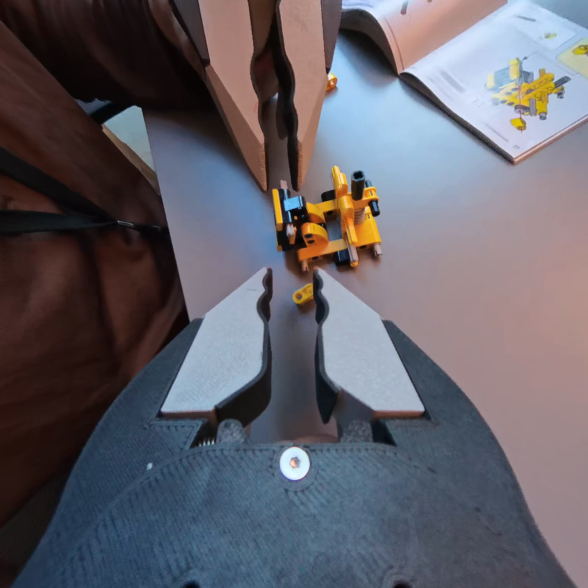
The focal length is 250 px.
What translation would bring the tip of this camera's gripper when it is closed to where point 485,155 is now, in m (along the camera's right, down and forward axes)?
(0.130, -0.079, 0.013)

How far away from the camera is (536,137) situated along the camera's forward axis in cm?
15.9

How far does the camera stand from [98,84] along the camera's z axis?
267 mm

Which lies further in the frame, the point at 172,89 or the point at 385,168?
the point at 172,89

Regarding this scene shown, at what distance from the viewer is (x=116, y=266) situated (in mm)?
244

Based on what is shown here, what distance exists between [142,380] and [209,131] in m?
0.25

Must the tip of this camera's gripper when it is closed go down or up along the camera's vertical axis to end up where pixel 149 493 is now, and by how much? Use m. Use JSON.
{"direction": "down", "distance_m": 0.051}

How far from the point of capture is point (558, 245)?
13.9 centimetres

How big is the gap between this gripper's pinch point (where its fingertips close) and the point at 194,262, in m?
0.09

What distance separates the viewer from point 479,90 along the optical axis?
178mm

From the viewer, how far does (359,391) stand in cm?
6.8

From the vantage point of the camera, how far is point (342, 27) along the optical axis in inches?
9.18

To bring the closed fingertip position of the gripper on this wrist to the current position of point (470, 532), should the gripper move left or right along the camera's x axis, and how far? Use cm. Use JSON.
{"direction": "right", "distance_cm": 3.0}

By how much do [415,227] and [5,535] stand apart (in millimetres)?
415

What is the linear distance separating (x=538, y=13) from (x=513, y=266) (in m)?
0.20

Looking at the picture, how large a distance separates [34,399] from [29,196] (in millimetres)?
152

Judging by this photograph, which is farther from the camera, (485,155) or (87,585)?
(485,155)

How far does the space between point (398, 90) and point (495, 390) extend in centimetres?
22.8

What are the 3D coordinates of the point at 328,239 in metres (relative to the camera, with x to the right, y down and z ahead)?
(0.025, -0.038, 0.174)

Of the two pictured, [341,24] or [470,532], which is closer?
[470,532]

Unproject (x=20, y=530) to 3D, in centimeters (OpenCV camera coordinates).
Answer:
(-23.3, 20.1, 21.0)

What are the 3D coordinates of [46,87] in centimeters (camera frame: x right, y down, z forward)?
(-23.0, -19.2, 22.9)

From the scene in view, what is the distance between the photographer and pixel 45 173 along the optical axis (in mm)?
210

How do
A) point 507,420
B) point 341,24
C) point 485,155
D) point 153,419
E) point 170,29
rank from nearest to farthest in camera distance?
point 153,419 < point 507,420 < point 485,155 < point 170,29 < point 341,24

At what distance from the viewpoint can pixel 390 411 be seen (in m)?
0.06

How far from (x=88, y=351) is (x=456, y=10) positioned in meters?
0.40

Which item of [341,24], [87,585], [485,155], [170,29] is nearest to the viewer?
[87,585]
